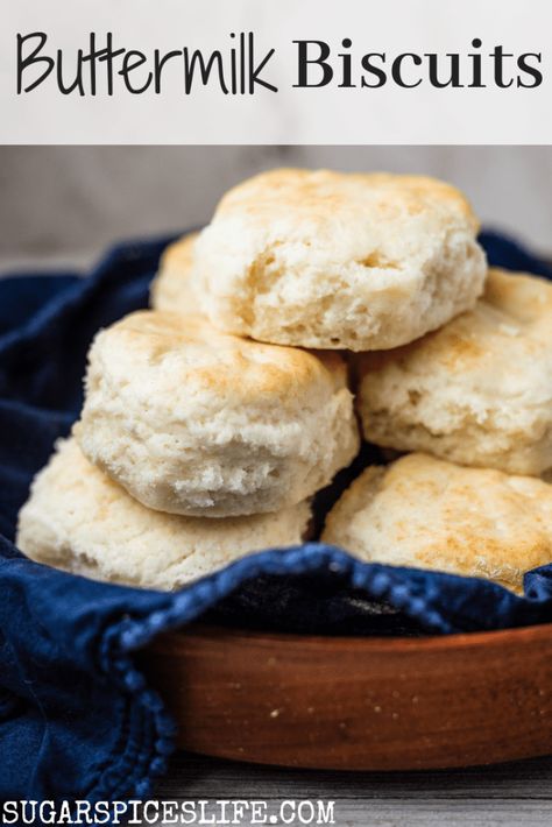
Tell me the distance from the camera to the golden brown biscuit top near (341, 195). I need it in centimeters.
37.8 cm
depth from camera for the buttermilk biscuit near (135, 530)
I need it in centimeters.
35.8 cm
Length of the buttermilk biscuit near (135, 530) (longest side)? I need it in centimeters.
6.3 cm
